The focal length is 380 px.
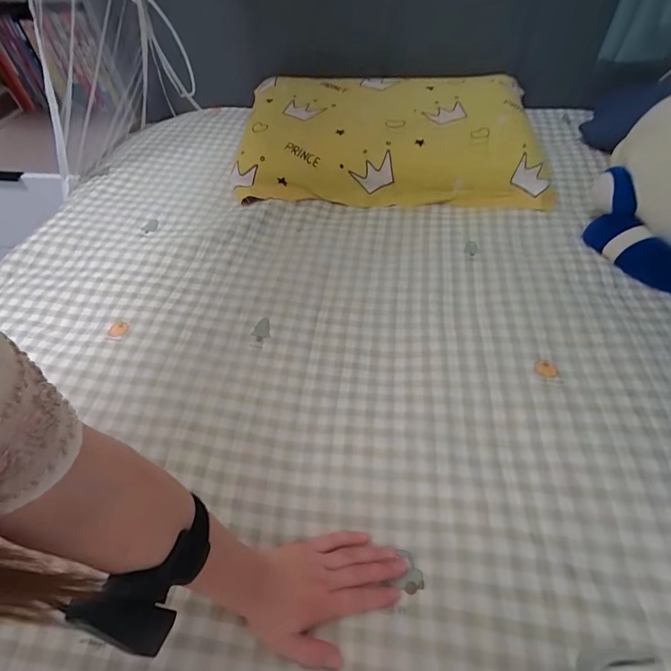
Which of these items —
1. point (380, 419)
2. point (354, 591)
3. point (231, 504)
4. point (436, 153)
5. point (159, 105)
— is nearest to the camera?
point (354, 591)

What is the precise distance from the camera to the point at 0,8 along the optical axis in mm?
927

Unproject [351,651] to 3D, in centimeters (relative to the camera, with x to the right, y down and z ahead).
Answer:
(1.5, 29.2, 35.2)

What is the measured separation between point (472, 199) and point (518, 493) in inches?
22.14

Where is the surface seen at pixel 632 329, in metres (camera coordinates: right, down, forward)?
(0.408, -0.009, 0.525)

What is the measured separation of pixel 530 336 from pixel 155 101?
108.1 cm

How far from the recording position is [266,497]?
0.445m

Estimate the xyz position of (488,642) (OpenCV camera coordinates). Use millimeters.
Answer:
(138, 278, 344)

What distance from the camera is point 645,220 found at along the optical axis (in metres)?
0.580

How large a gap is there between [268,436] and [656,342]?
52.6cm

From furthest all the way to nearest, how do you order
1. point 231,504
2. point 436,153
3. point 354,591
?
point 436,153 > point 231,504 > point 354,591

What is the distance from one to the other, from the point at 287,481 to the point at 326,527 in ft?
0.223

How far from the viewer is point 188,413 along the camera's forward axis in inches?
19.40

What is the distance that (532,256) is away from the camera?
643mm

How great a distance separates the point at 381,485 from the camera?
44.1 cm

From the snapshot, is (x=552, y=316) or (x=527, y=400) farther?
(x=552, y=316)

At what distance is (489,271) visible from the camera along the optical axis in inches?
24.72

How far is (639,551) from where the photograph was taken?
36.8 cm

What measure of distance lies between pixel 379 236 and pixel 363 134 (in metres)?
0.215

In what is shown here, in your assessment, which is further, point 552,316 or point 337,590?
point 552,316

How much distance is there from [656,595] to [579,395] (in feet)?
0.679

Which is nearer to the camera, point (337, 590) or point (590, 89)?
point (337, 590)

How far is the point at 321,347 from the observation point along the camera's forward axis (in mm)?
575
